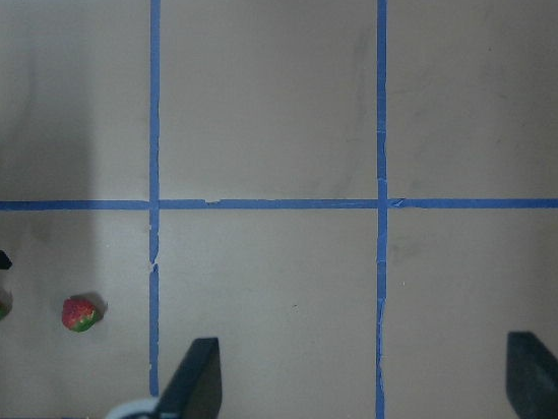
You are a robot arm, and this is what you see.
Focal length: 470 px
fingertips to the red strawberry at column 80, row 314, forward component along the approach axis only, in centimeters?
31.1 cm.
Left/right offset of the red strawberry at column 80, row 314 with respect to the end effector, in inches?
Left: 10.5 in.
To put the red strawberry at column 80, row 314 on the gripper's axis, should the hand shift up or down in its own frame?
Down.
